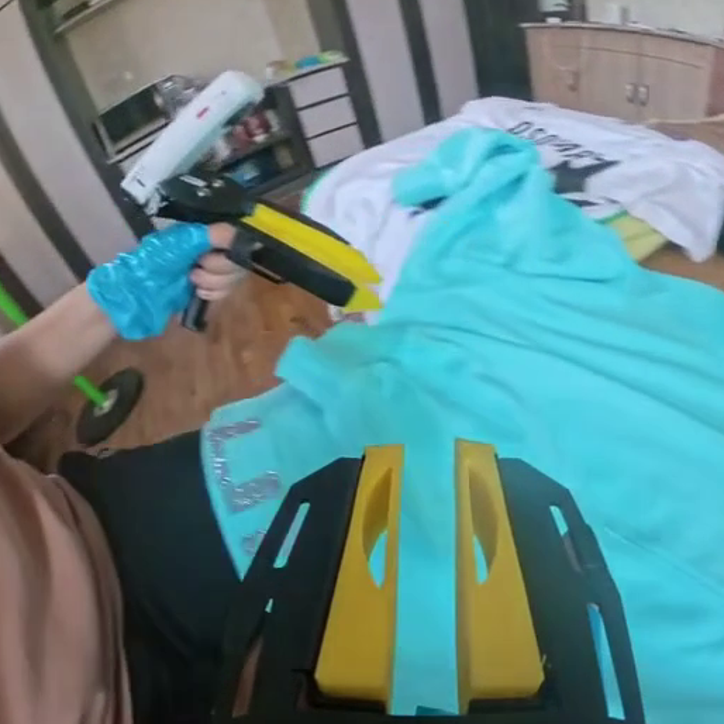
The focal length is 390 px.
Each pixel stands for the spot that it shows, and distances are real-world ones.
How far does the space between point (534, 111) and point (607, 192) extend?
529 mm

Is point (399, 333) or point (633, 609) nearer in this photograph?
point (633, 609)

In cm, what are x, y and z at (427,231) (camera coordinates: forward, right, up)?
(48.1, 7.6, 16.4)

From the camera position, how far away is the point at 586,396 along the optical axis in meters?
0.320

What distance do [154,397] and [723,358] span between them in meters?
2.087

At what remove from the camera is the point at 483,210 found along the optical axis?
49.0 cm

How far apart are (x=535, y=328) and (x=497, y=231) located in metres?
0.152

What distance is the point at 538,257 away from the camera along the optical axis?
17.08 inches

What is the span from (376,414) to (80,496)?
0.297m

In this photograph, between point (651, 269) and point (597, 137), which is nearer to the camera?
point (651, 269)

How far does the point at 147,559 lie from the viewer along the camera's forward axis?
282 mm

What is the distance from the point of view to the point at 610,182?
0.500m

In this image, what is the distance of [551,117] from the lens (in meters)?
0.811

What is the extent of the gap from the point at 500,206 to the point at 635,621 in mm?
486

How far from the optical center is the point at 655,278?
1.385 feet

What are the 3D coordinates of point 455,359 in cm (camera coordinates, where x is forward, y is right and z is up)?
(37.4, 8.9, 0.4)

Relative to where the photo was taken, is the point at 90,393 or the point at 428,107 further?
the point at 428,107

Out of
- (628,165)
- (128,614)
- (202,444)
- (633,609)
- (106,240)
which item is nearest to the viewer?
(633,609)

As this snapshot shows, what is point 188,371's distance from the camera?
1.891m

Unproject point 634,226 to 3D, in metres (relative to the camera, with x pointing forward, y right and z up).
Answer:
(0.480, 0.382, 0.221)

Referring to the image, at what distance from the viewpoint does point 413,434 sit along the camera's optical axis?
13.02 inches

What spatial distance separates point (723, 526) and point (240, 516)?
39.8cm

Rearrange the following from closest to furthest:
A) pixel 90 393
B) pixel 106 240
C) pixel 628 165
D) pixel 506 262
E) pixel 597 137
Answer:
1. pixel 506 262
2. pixel 628 165
3. pixel 597 137
4. pixel 90 393
5. pixel 106 240
